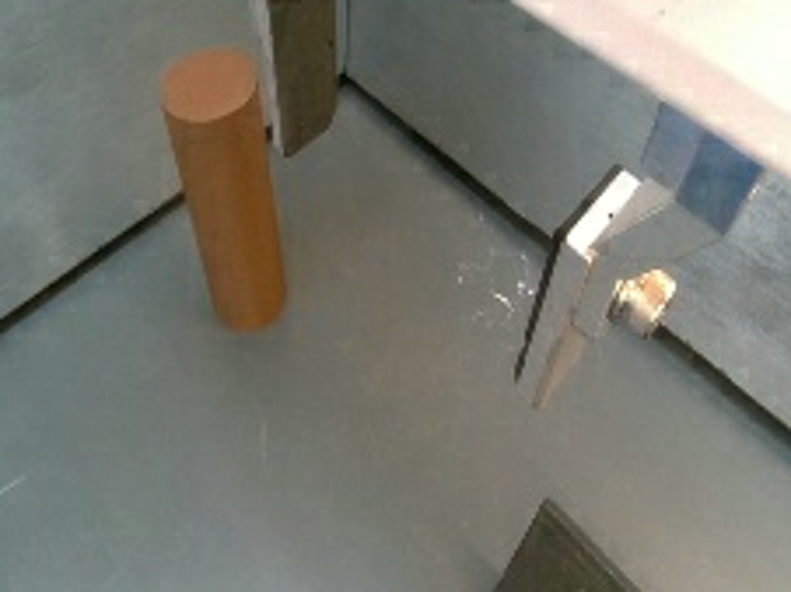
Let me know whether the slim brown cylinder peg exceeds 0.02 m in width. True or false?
True

